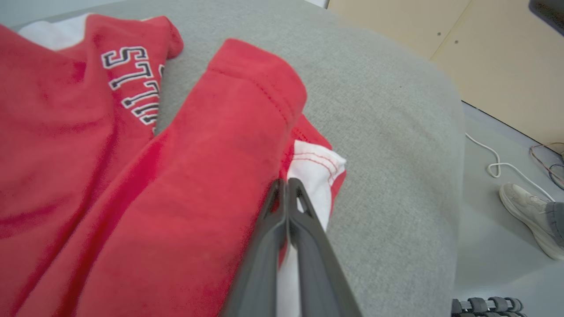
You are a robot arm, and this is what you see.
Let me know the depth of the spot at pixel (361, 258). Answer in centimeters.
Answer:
Approximately 12.7 centimeters.
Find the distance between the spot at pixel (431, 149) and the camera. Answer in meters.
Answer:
0.211 meters from the camera.
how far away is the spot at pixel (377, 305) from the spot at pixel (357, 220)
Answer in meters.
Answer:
Approximately 0.047 meters.
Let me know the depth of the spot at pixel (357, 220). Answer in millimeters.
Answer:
It's about 142 millimeters away.
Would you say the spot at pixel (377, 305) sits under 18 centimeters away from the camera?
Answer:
Yes.
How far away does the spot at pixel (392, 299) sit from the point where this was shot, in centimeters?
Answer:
Approximately 12.0 centimeters.
